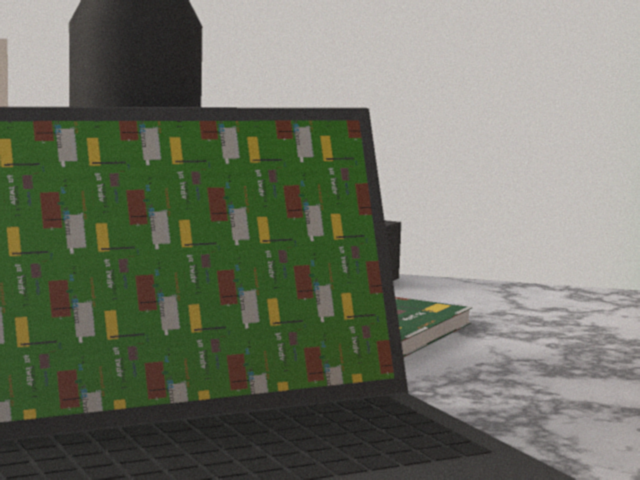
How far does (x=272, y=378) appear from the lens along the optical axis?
2.391 ft

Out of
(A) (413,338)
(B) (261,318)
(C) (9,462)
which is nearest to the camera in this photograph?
(C) (9,462)

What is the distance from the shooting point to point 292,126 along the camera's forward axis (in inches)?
30.23

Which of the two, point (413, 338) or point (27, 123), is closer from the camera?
point (27, 123)

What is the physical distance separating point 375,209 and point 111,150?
174 millimetres

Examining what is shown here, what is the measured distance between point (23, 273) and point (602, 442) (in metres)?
0.344

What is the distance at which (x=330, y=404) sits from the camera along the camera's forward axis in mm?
732

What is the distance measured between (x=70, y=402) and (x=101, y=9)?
0.259m

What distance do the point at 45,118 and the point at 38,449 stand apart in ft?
0.616

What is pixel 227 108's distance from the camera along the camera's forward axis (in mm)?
751

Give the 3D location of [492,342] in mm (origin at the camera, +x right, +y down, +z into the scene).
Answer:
(133, 79, 953)

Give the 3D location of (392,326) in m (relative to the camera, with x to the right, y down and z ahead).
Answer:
(0.045, 0.054, 0.772)

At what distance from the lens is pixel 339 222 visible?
0.769 meters

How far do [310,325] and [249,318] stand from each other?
4.0 centimetres

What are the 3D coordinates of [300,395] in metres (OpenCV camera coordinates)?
(-0.012, 0.093, 0.735)

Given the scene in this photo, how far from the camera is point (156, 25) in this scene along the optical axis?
78.1 cm

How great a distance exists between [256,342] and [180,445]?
0.098 m

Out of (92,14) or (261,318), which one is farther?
(92,14)

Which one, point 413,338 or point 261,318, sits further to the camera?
point 413,338

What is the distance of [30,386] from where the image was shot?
0.666m

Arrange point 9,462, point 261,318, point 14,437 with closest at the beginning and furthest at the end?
point 9,462 → point 14,437 → point 261,318

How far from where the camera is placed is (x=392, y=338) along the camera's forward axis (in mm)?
770

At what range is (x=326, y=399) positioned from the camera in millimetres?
742
